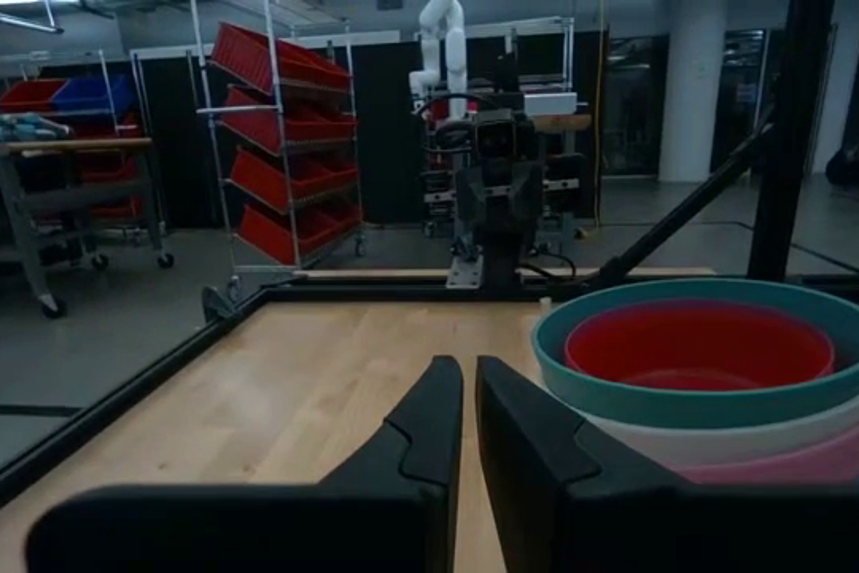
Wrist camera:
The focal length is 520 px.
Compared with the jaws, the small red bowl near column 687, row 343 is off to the right.
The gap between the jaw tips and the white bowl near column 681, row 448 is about 13.3 centimetres.
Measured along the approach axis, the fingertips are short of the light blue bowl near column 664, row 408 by 7.7 centimetres.
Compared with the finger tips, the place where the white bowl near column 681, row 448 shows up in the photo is lower.
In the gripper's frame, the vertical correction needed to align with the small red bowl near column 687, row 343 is 8.2 centimetres down.
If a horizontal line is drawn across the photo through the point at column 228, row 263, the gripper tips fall below it.
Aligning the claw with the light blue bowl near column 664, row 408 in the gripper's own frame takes 8.3 centimetres to the right and 5.6 centimetres down.
